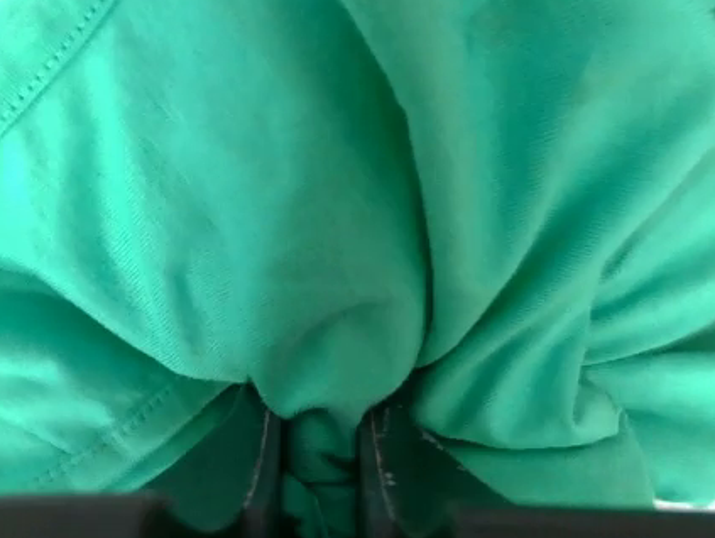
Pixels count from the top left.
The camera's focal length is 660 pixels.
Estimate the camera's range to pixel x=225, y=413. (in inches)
Estimated at 4.6in.

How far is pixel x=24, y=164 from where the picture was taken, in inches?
4.2in or so.

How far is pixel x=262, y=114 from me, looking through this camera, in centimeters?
I'd say 10.3cm.

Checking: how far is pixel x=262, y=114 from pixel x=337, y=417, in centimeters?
I'd say 4.9cm.

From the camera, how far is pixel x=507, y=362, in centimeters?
I'd estimate 11.8cm.

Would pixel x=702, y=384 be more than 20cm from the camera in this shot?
No.

